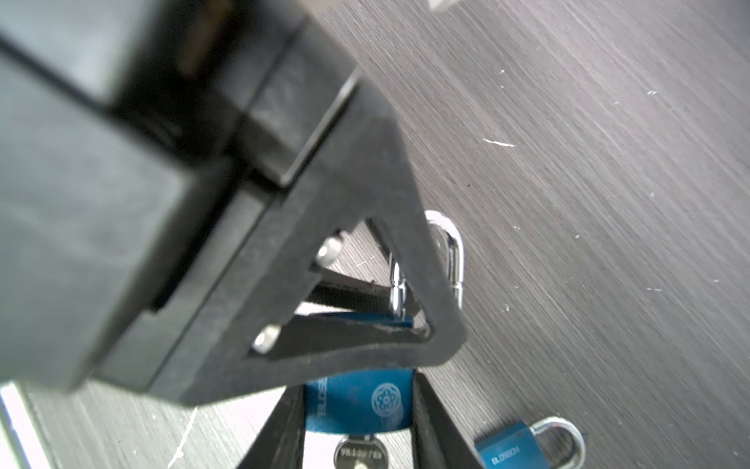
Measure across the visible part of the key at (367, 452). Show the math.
Real size ≈ 1.8 cm
Opposite edges: (335, 452), (387, 452)
Size in pixels = 387 − 335 = 52 px
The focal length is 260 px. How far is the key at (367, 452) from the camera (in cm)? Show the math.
Depth = focal length × real size / size in pixels = 260 × 1.8 / 52 = 9.0 cm
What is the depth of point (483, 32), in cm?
21.4
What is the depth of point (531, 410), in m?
0.172
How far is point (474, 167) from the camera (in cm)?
19.7
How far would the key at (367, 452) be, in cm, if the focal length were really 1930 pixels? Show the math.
Depth = focal length × real size / size in pixels = 1930 × 1.8 / 52 = 66.8 cm
